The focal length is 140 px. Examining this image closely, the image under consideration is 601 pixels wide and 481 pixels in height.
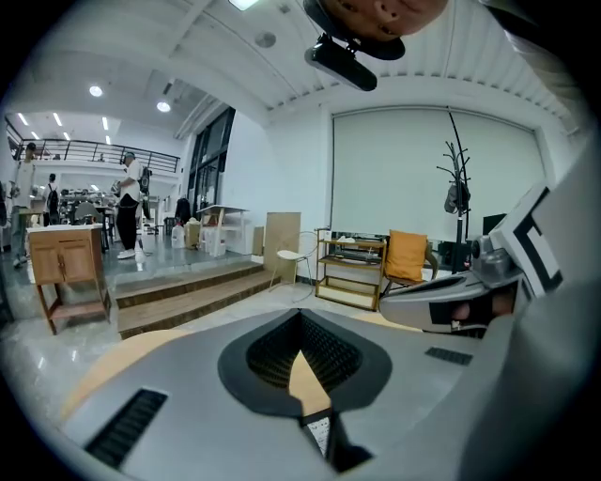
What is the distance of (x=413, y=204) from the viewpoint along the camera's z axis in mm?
1413

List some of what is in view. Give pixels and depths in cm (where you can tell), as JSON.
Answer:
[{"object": "white chair", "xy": [296, 256], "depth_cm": 158.5}, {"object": "small wooden cabinet", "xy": [65, 262]}, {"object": "orange cushion", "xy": [406, 256], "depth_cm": 118.3}, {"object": "black coat stand", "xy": [457, 183]}]

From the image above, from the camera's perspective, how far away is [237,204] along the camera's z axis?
2643 mm

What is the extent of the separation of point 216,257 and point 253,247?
2.054 ft

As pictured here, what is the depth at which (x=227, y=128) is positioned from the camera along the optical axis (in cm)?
328.3

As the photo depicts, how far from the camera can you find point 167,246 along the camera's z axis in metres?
2.30

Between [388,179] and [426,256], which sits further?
[388,179]

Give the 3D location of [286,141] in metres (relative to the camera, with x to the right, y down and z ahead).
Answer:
(-0.202, -1.601, 2.002)

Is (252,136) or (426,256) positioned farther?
(252,136)

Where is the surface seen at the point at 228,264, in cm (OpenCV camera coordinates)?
(-103.8, 34.4, 194.6)

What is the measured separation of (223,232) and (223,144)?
3.08 metres

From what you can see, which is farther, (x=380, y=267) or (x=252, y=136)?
(x=252, y=136)

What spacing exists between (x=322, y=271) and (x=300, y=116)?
242.7cm

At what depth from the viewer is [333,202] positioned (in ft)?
6.29

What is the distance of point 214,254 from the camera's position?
1.92 m

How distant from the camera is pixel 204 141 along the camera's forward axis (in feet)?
12.84

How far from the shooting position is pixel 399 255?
1.22 metres

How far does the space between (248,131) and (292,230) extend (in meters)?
2.40
